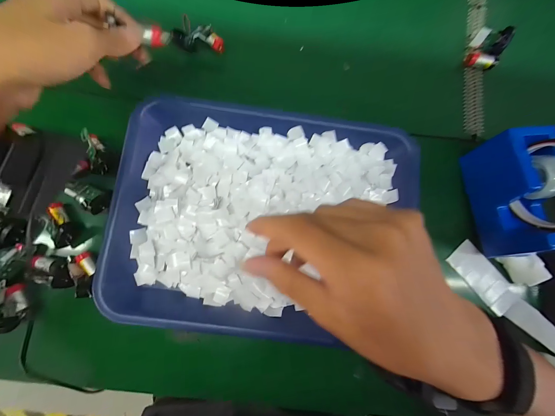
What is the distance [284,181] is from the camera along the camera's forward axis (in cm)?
29.2

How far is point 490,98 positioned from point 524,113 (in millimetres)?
88

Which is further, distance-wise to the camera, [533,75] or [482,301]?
[533,75]

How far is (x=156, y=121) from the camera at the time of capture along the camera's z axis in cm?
29.0

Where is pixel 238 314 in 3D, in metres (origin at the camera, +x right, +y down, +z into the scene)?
(-0.046, 0.123, 0.283)

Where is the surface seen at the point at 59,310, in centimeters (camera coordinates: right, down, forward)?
(-27.1, 12.7, 30.2)

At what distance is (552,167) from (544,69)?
0.276 metres

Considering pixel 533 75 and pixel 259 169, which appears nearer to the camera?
pixel 259 169

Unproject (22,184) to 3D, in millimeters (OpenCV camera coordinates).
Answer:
(-310, -29, 296)

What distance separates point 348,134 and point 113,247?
0.295 m

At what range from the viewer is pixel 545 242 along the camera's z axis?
0.736ft

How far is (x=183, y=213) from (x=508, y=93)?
23.03 inches

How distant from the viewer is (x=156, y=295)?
28.2 cm

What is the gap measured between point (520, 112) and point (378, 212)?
45.9 cm

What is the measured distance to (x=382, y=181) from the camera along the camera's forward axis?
0.989 ft

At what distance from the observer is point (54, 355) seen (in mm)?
290

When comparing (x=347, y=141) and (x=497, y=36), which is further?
(x=497, y=36)

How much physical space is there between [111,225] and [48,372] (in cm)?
19.6

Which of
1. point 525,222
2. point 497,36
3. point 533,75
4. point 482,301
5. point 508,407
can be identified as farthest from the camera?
point 533,75

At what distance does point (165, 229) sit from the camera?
0.276m

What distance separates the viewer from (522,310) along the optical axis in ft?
0.954

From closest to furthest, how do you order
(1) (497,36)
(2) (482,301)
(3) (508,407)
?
(3) (508,407) < (2) (482,301) < (1) (497,36)

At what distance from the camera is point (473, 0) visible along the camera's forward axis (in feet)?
1.138
